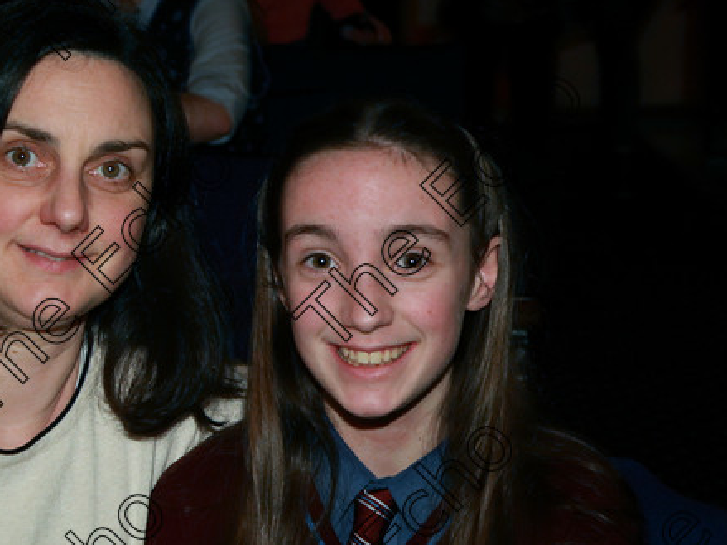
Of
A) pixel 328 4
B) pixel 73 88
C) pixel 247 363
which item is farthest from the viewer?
pixel 328 4

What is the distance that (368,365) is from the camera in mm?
1391

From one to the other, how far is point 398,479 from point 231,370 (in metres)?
0.33

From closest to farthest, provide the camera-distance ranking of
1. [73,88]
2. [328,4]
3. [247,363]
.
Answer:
[73,88] → [247,363] → [328,4]

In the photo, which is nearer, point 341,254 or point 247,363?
point 341,254

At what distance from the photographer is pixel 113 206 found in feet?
4.47

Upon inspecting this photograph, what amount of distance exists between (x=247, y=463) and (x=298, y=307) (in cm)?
18

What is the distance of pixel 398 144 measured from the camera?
4.67 ft

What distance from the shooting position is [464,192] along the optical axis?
145cm

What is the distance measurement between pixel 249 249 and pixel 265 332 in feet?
1.53

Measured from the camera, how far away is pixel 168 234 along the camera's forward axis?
1598 mm

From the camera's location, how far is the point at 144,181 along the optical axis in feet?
4.68

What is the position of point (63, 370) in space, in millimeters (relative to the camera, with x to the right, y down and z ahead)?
(-325, 106, 1405)

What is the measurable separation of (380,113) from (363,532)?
1.48ft

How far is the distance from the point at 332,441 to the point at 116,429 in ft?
0.78

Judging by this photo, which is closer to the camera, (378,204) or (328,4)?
(378,204)

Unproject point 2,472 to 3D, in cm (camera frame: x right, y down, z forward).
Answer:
(-37, 20, 131)

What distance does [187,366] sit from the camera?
1.53 meters

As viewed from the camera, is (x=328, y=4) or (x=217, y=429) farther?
(x=328, y=4)

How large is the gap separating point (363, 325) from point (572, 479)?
10.6 inches

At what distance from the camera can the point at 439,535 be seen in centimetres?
137

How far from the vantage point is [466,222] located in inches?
56.9

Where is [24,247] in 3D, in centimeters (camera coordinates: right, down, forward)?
(-35, -3, 134)
